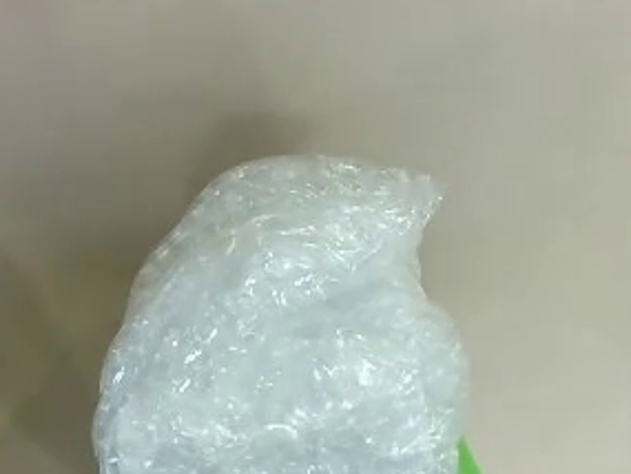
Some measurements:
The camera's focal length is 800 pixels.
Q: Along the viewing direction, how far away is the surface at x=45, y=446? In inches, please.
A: 8.7
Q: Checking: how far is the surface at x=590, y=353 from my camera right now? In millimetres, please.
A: 236
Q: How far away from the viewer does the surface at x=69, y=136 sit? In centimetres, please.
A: 19.6
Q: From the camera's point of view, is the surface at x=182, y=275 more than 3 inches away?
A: Yes
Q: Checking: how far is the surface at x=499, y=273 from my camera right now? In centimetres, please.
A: 22.3
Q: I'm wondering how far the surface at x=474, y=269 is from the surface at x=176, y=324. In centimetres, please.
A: 12.9
